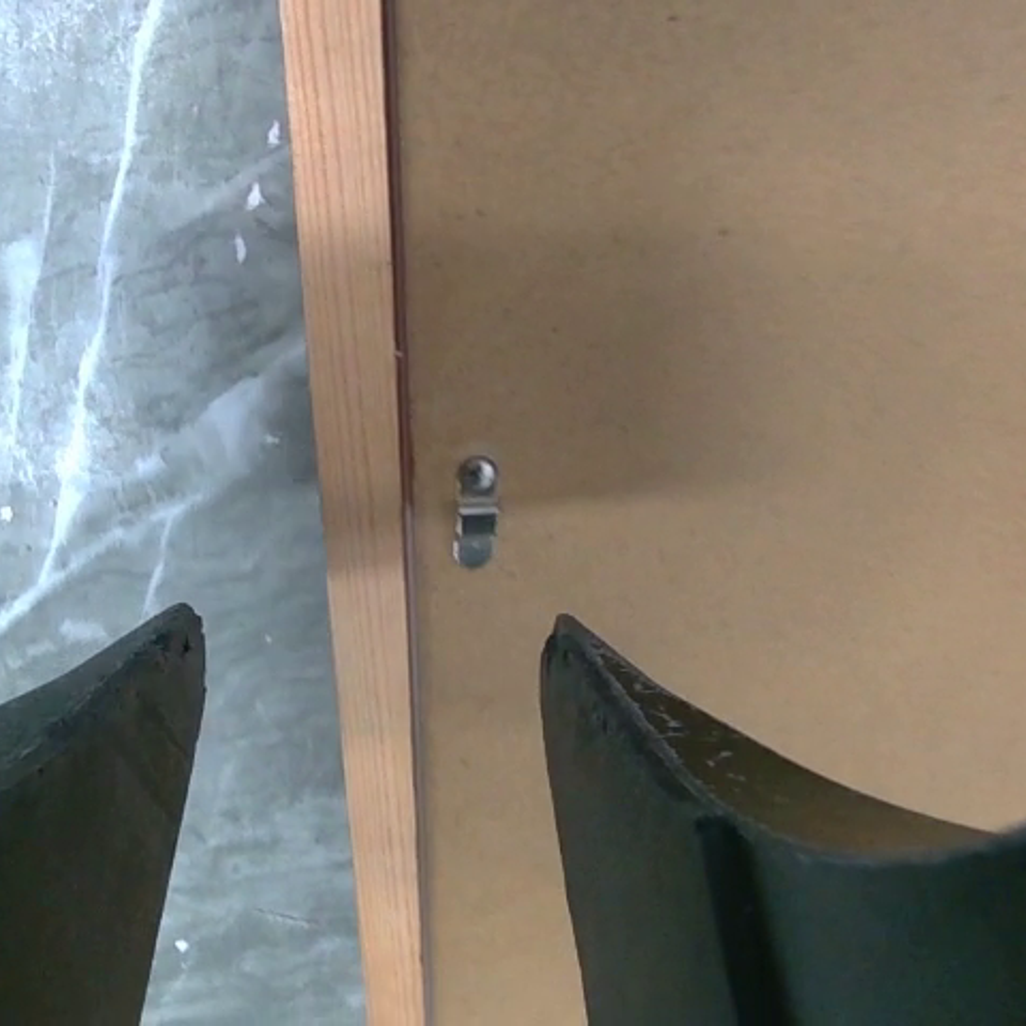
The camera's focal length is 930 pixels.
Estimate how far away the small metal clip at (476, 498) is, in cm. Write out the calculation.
Real size: about 2.2 cm
Edge pixels: (475, 567), (478, 456)
Size in the image = sqrt((478 - 475)^2 + (567 - 456)^2) = 111 px
Depth = focal length * real size / size in the image = 930 * 2.2 / 111 = 18.4 cm
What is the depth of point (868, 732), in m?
0.214
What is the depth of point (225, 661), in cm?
19.5
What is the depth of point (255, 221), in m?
0.155
